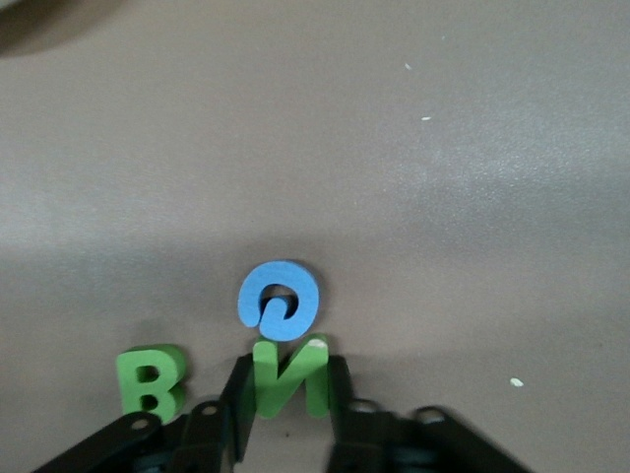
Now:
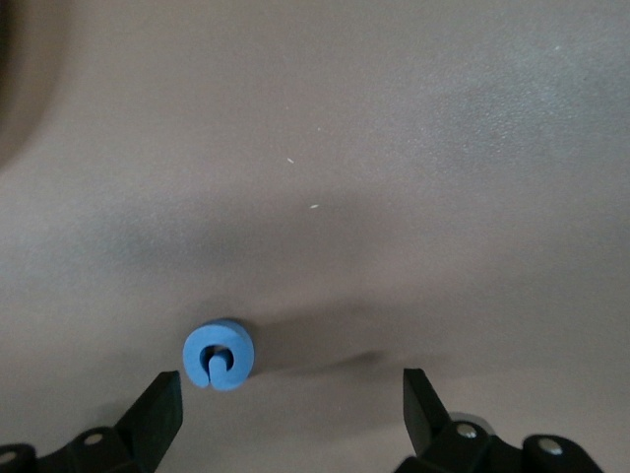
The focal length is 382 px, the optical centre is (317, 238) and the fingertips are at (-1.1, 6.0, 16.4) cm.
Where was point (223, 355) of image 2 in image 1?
[286, 300]
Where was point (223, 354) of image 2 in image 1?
[286, 299]
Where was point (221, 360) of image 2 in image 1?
[282, 305]
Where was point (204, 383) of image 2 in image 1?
[252, 323]
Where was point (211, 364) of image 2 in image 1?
[269, 305]
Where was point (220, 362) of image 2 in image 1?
[279, 306]
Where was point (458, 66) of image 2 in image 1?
out of view
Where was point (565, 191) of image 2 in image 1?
out of view
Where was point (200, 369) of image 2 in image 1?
[255, 305]
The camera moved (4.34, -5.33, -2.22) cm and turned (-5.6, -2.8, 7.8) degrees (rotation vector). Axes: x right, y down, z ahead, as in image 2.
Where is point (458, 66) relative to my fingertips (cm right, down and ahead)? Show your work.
In image 1: out of view, so can't triangulate
Depth: about 15.1 cm
Right of the camera = (x - centre x) * depth / focal length = (458 - 317) * 15.1 / 382 = 5.6 cm
Down from the camera = (y - centre y) * depth / focal length = (66 - 238) * 15.1 / 382 = -6.8 cm
Offset = (right, down, depth) - fingertips = (5.6, -6.8, 15.1) - (-1.1, 6.0, 16.4) = (6.7, -12.8, -1.3) cm
Between the fingers? no
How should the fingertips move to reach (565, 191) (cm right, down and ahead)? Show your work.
In image 1: out of view, so can't triangulate
Depth: about 15.4 cm
Right of the camera = (x - centre x) * depth / focal length = (565 - 317) * 15.4 / 382 = 10.0 cm
Down from the camera = (y - centre y) * depth / focal length = (191 - 238) * 15.4 / 382 = -1.9 cm
Offset = (right, down, depth) - fingertips = (10.0, -1.9, 15.4) - (-1.1, 6.0, 16.4) = (11.1, -7.9, -1.0) cm
Between the fingers? no
